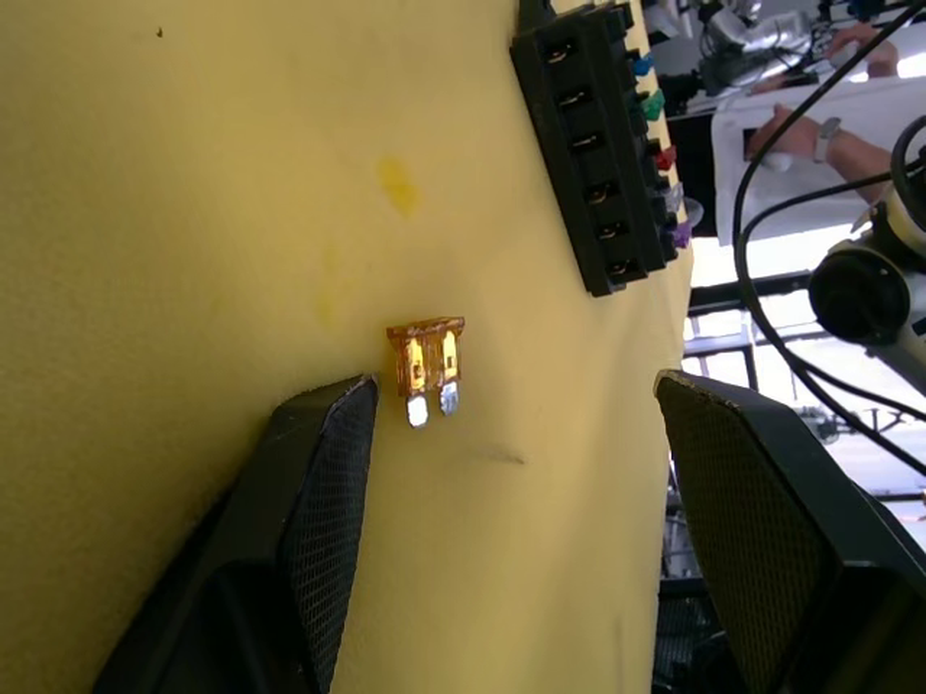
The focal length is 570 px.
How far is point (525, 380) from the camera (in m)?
0.143
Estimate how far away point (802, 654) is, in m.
0.059
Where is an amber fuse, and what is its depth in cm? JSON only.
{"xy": [428, 362], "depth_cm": 10.2}
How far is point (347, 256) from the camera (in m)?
0.093
